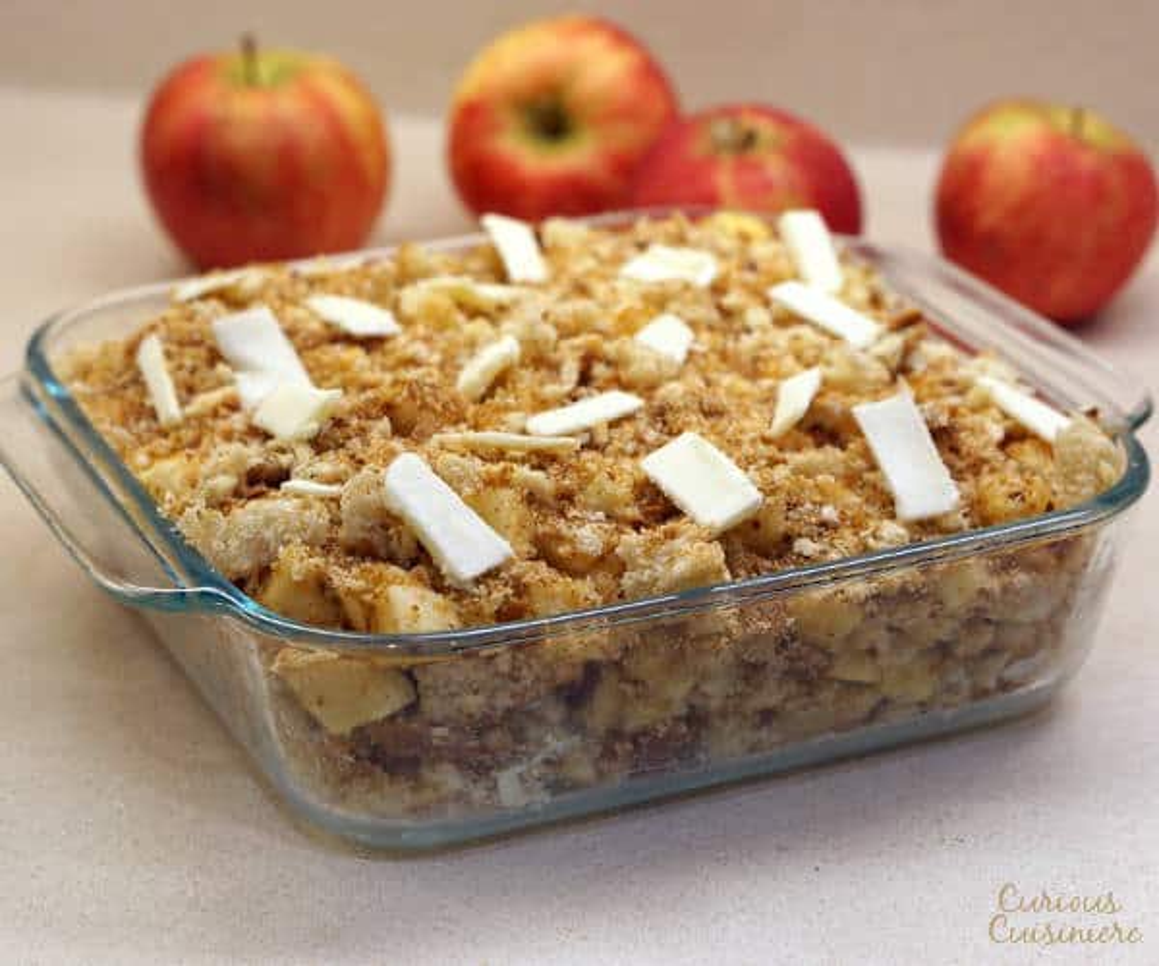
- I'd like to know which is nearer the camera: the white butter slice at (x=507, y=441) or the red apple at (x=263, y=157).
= white butter slice
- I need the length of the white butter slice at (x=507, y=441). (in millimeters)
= 32
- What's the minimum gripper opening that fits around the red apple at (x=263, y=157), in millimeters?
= 76
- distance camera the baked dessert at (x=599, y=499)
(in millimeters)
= 624
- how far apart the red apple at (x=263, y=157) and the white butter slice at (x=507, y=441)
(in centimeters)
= 27.0
